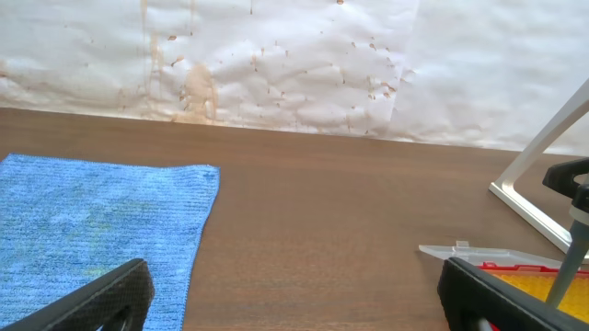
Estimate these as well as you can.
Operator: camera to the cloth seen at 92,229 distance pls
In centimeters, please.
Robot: 32.2
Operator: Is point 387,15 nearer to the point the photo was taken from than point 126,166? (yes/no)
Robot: no
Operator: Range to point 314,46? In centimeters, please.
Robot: 55.4
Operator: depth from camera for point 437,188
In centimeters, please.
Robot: 49.5
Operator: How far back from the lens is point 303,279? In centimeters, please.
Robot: 30.5
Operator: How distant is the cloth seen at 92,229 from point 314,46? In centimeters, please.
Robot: 45.5
